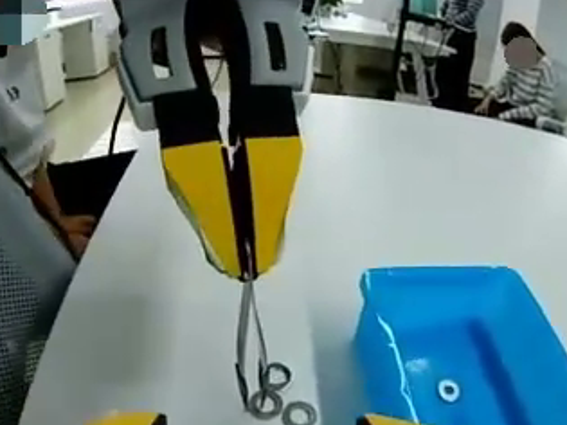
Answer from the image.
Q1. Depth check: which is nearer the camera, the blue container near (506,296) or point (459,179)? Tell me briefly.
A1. The blue container near (506,296) is the nearer one.

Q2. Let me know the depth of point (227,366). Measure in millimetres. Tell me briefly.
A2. Depth: 215 millimetres.

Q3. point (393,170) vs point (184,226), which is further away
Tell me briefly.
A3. Point (393,170) is further away.

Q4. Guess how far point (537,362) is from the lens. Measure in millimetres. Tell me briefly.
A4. It's 188 millimetres away.

